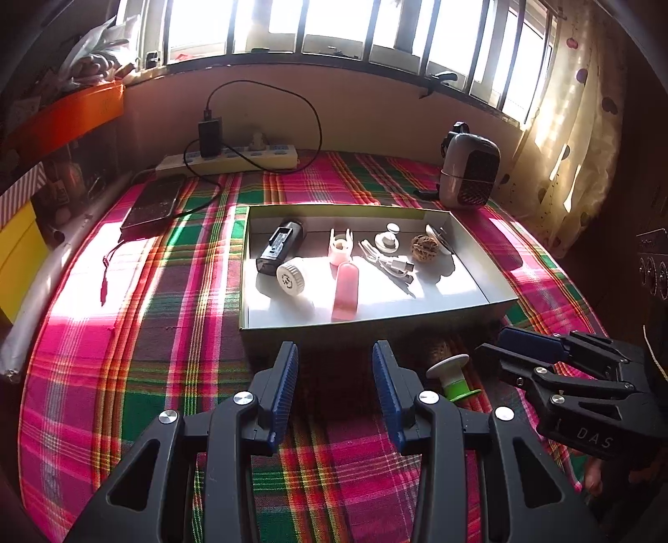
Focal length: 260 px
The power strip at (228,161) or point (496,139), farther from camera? point (496,139)
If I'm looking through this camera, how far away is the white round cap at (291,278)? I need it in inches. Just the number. 7.7
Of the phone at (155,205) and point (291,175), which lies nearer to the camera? phone at (155,205)
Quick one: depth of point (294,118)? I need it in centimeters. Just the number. 45.1
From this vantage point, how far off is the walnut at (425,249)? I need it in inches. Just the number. 9.9
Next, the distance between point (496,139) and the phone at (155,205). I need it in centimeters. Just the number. 82.6
